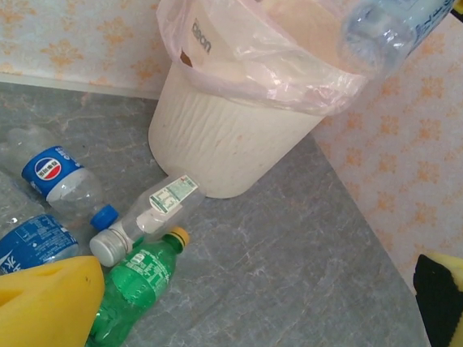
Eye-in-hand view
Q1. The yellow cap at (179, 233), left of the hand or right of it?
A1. left

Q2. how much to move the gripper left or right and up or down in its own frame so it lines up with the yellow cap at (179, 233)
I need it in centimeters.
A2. 10.0 centimeters left / 20.4 centimeters down

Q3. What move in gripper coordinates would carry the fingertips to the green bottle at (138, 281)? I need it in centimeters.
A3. 12.5 centimeters left / 19.8 centimeters down / 17.3 centimeters forward

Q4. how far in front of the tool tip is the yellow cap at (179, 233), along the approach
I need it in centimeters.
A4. 25.9 centimeters

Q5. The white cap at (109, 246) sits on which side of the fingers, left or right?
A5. left

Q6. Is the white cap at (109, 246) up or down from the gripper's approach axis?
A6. down

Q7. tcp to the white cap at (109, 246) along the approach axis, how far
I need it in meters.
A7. 0.204 meters

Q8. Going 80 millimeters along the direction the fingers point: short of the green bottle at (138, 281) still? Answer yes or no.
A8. yes

